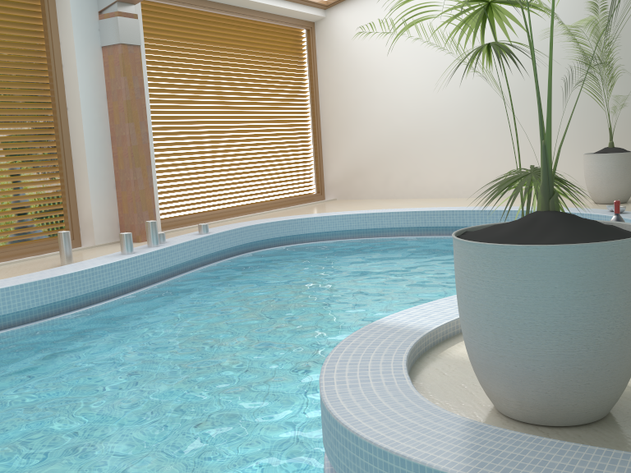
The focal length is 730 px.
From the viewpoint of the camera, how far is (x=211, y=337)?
16.1ft

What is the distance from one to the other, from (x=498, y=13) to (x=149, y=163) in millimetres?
5460

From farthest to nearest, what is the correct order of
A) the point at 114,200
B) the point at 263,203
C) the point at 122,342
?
the point at 263,203 > the point at 114,200 > the point at 122,342

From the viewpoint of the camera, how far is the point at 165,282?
7.07m

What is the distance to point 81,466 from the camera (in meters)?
2.99

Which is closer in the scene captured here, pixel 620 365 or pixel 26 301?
pixel 620 365

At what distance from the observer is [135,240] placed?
326 inches

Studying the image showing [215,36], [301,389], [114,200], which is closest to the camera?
[301,389]

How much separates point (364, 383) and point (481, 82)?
29.5 feet

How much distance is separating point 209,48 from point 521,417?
8.88m

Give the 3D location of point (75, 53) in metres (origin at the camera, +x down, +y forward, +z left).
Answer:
(-1.95, 7.82, 2.57)

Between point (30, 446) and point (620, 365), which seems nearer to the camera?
point (620, 365)

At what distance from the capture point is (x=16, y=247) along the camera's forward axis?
24.6 feet

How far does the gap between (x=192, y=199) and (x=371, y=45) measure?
404 centimetres

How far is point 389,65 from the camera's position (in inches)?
461

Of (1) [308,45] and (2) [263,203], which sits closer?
(2) [263,203]

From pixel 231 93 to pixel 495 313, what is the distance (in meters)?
8.98

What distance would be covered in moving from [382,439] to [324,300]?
3.61 m

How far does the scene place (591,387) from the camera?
2.34m

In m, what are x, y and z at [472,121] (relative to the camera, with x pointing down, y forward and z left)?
(-1.75, 11.13, -2.40)

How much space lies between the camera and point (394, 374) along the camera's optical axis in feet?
9.40

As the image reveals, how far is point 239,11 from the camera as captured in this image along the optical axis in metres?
10.6

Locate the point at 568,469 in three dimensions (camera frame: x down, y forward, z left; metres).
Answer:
(0.63, 1.97, -0.69)
